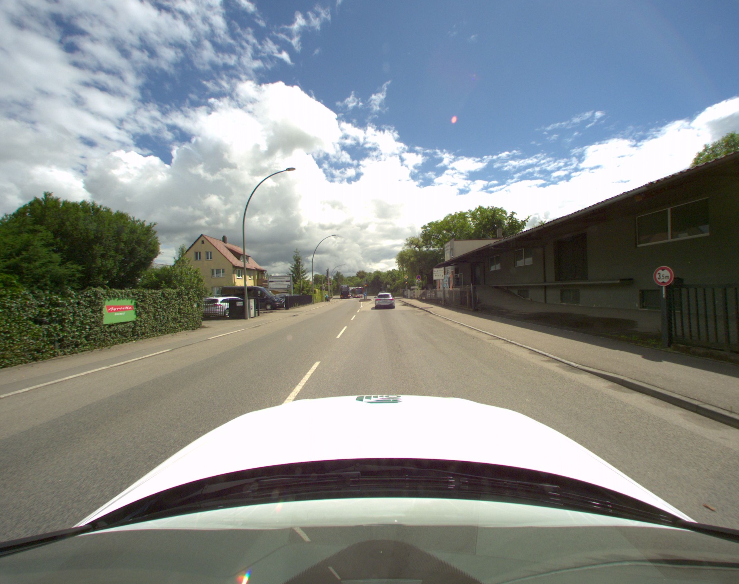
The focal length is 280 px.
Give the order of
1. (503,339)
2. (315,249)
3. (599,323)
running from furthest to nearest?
(315,249)
(599,323)
(503,339)

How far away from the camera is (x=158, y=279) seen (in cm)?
1262

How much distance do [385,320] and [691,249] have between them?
1220 centimetres

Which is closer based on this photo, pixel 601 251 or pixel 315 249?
pixel 601 251

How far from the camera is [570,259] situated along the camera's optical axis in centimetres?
1627

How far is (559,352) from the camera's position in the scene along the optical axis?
254 inches

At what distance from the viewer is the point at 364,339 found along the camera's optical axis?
889 centimetres

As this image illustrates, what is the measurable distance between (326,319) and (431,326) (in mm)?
6934

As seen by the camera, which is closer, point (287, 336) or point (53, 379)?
point (53, 379)

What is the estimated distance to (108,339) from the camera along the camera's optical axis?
8944 mm

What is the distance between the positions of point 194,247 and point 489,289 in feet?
141

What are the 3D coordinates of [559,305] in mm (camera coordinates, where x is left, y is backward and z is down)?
(-10533, -15753, 856)

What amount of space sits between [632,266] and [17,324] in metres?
20.6

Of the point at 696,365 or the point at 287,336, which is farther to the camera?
the point at 287,336

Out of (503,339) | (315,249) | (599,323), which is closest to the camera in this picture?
(503,339)

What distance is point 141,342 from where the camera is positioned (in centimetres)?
1009

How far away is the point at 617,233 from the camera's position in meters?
12.7

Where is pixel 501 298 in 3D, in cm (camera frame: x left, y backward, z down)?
(-964, -2095, 65)

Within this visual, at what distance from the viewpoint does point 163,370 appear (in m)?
6.18

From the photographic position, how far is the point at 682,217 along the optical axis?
1210 centimetres

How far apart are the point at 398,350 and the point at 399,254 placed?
4738 centimetres

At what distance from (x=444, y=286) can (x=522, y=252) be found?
8373 millimetres

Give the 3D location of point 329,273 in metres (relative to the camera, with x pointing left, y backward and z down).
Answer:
(12.49, -76.55, -4.68)
